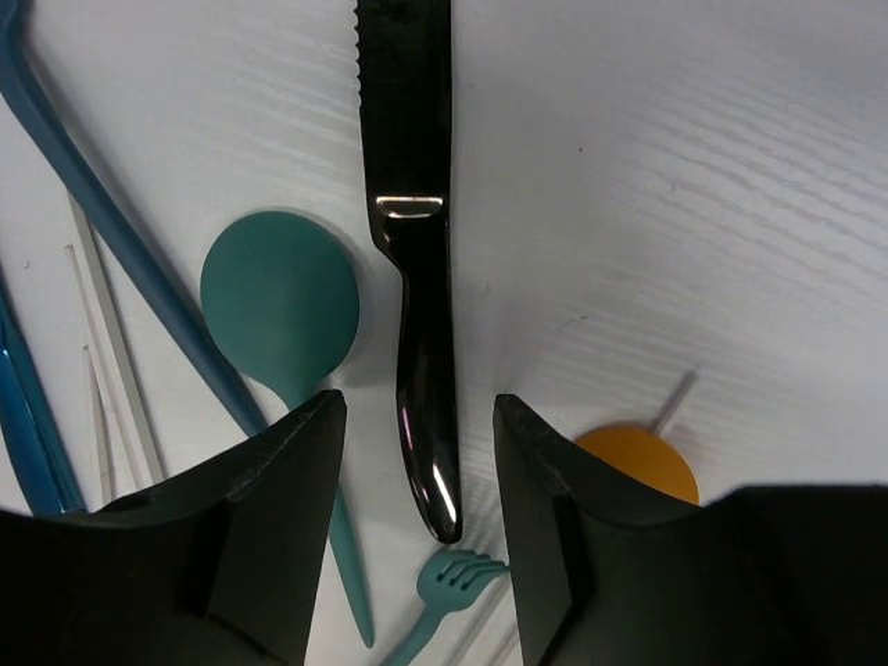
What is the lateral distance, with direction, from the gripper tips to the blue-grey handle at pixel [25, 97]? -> Roughly 8.5 cm left for the blue-grey handle at pixel [25, 97].
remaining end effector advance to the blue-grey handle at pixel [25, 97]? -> Approx. 3.3 cm.
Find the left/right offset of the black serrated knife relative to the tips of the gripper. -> 0.2 cm left to line up with the black serrated knife.
